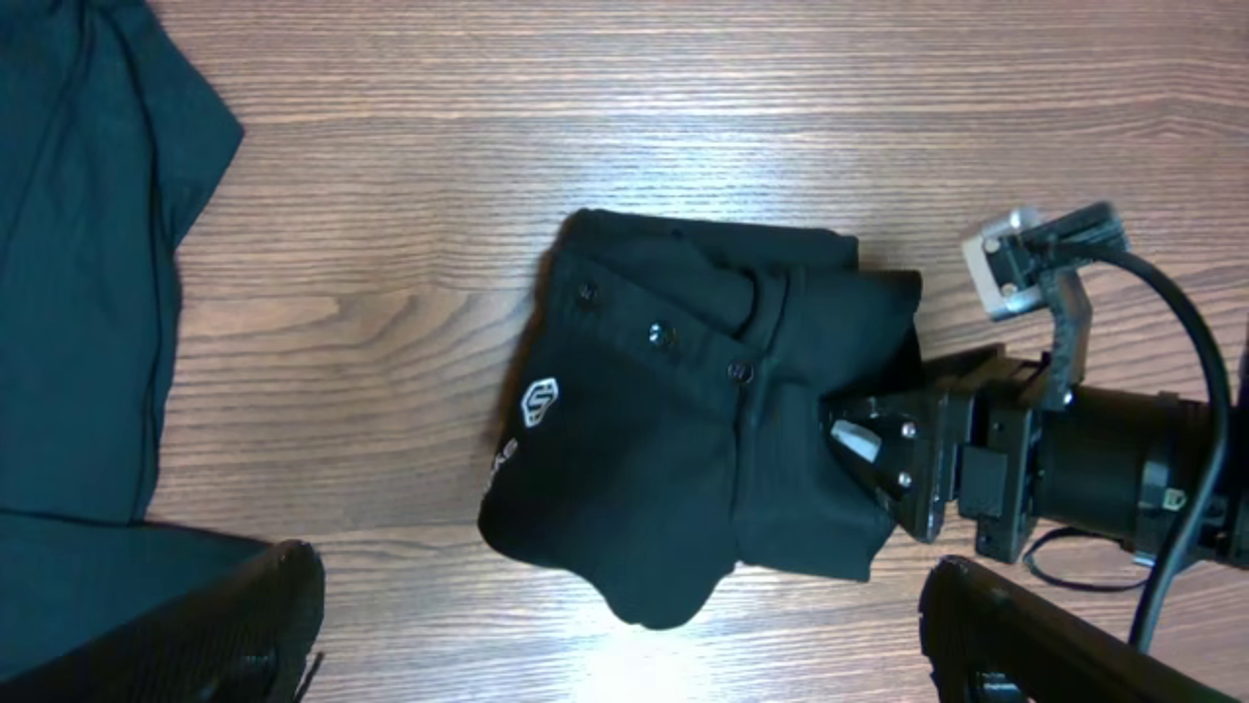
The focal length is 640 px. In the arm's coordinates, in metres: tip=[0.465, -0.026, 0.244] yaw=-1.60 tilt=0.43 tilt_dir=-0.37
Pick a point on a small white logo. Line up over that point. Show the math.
Small white logo: pixel (539, 399)
Where the gripper would land: (559, 404)
Gap right in the image ≈ -0.009 m
Gap up in the image ≈ 0.002 m
Image right, in the arm's axes = (cos(yaw), sin(yaw)) = (cos(-1.60), sin(-1.60)) = (-0.029, -1.000)
Image up, in the arm's axes = (-sin(yaw), cos(yaw)) = (1.000, -0.029)
Move = gap right × image right + gap up × image up = -0.009 × (-0.029, -1.000) + 0.002 × (1.000, -0.029) = (0.002, 0.009) m
Goal = tip + move = (0.465, -0.026) + (0.002, 0.009) = (0.467, -0.017) m
Distance to move = √(0.002² + 0.009²) = 0.009 m
Already lined up (within 0.02 m)? 0.009 < 0.02, so yes
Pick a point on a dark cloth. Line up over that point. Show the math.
Dark cloth: pixel (713, 323)
Where the gripper would land: (559, 404)
Gap right in the image ≈ 0.067 m
Gap up in the image ≈ 0.038 m
Image right, in the arm's axes = (cos(yaw), sin(yaw)) = (cos(-1.60), sin(-1.60)) = (-0.029, -1.000)
Image up, in the arm's axes = (-sin(yaw), cos(yaw)) = (1.000, -0.029)
Move = gap right × image right + gap up × image up = 0.067 × (-0.029, -1.000) + 0.038 × (1.000, -0.029) = (0.036, -0.068) m
Goal = tip + move = (0.465, -0.026) + (0.036, -0.068) = (0.501, -0.094) m
Distance to move = √(0.036² + (-0.068)²) = 0.077 m
Already lined up (within 0.02 m)? 0.077 ≥ 0.02, so no
